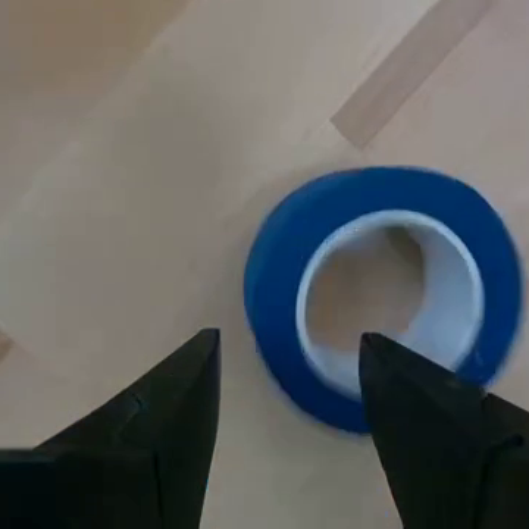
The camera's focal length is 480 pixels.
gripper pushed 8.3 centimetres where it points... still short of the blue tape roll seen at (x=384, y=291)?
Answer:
No.
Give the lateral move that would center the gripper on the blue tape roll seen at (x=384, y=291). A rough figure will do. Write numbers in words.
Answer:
Right by three centimetres.
